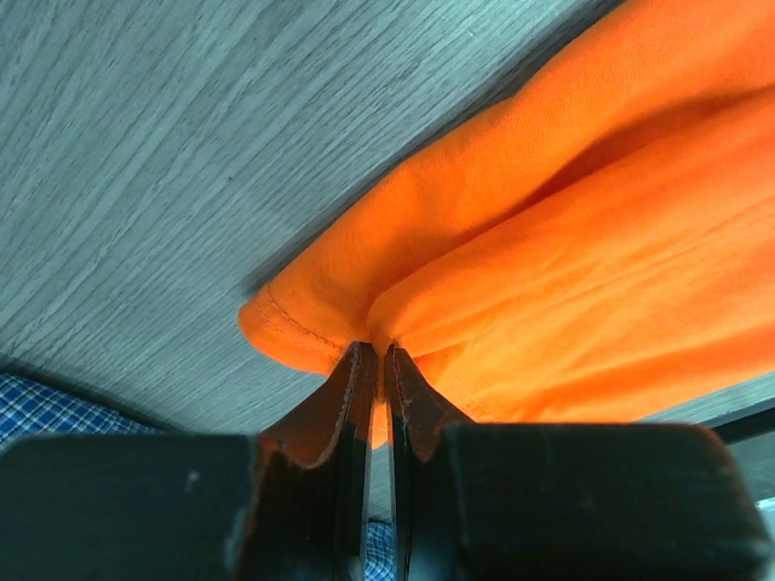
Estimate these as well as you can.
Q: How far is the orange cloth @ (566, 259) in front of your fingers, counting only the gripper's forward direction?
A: 1 centimetre
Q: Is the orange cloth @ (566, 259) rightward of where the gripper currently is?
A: Yes
